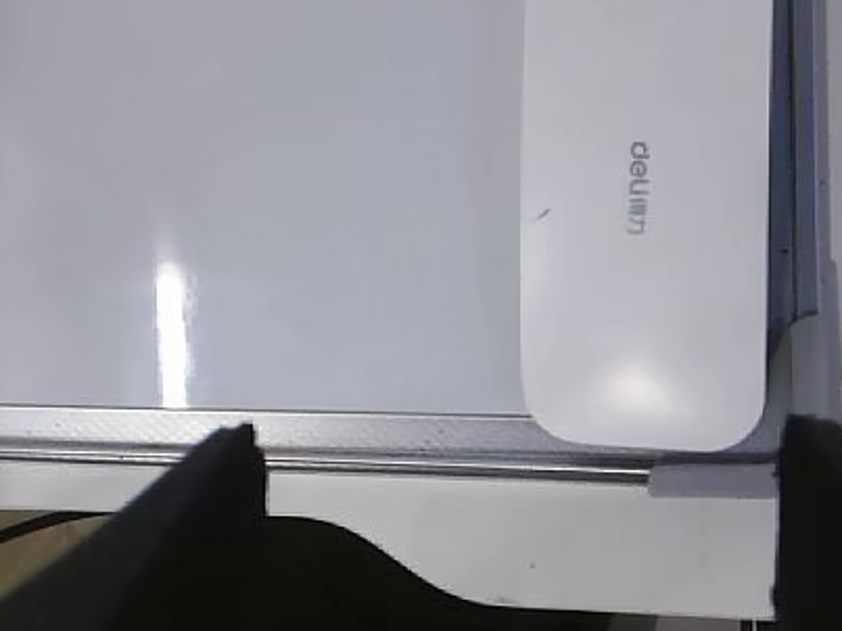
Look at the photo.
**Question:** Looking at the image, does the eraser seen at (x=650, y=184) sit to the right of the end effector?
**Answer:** Yes.

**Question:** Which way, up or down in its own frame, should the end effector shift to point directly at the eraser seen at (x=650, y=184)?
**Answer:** down

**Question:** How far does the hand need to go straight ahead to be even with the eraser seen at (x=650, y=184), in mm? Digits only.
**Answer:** 164

